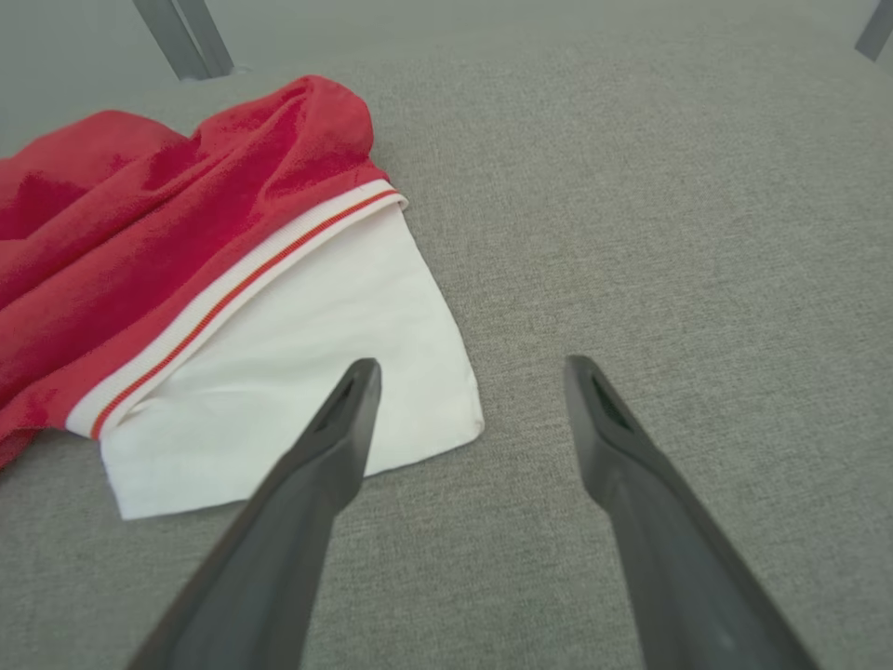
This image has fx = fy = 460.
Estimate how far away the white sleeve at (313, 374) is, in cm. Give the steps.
Actual size: about 13.0 cm
Edges: (104, 467), (451, 313)
Apparent size = sqrt((451 - 104)^2 + (467 - 313)^2) = 380 px
Depth = focal length * actual size / apparent size = 460 * 13.0 / 380 = 15.7 cm
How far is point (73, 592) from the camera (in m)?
0.148
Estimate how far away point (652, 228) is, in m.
0.209
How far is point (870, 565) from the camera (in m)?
0.140
